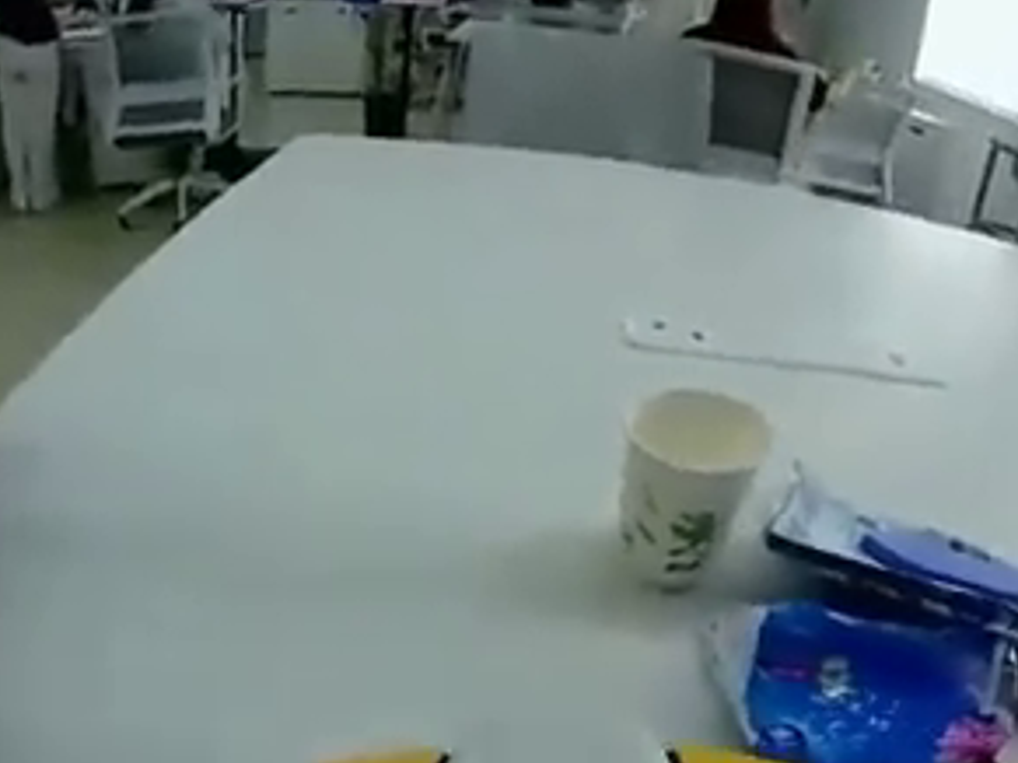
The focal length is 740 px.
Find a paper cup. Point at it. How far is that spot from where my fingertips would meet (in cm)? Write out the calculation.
Where the fingertips would meet: pixel (545, 711), depth ≈ 12.4 cm
Paper cup: pixel (694, 439), depth ≈ 35.0 cm
Forward = object depth − fingertip depth = 35.0 − 12.4 = 22.6 cm
Right of the fingertips ≈ 6.7 cm
Down from the fingertips ≈ -4.5 cm
Distance = √(forward² + right² + down²) = √(22.6² + 6.7² + (-4.5)²) = 24.0 cm
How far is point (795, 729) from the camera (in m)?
0.269
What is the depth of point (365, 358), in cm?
51.5
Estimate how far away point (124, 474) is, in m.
0.377
